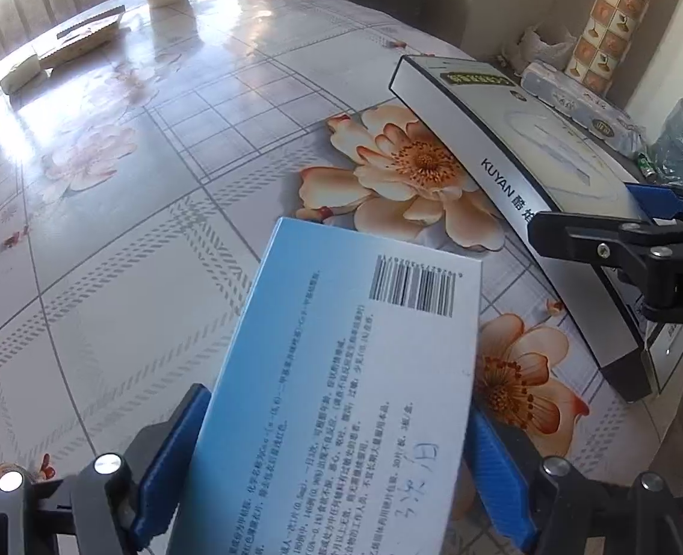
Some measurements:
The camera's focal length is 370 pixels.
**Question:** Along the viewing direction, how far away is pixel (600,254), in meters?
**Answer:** The depth of pixel (600,254) is 0.106 m.

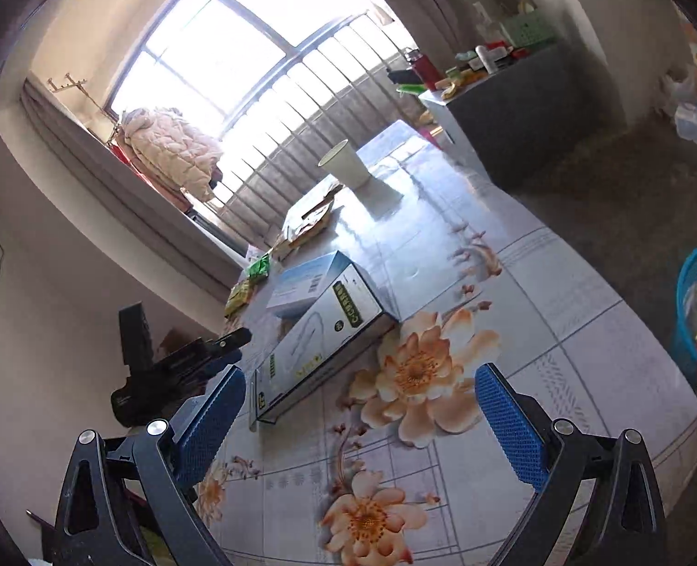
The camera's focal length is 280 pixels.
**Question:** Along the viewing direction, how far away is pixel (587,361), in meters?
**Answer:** The depth of pixel (587,361) is 0.112 m.

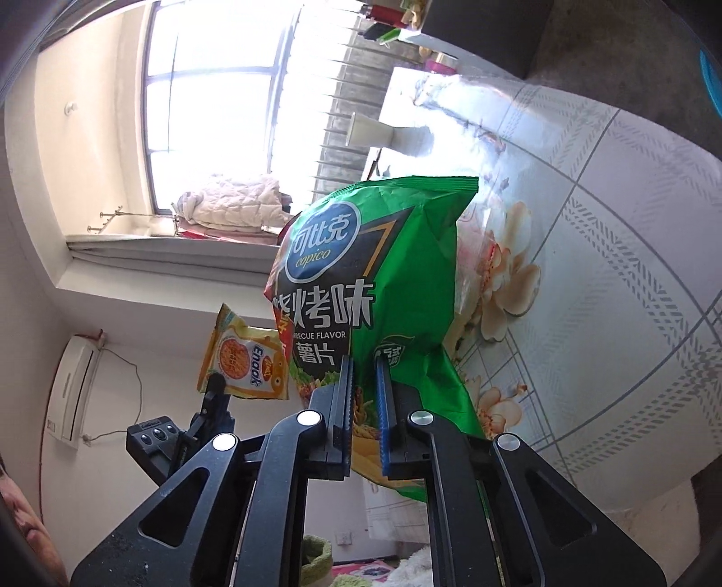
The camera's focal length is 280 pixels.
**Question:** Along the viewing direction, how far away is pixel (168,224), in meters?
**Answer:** The depth of pixel (168,224) is 2.140 m.

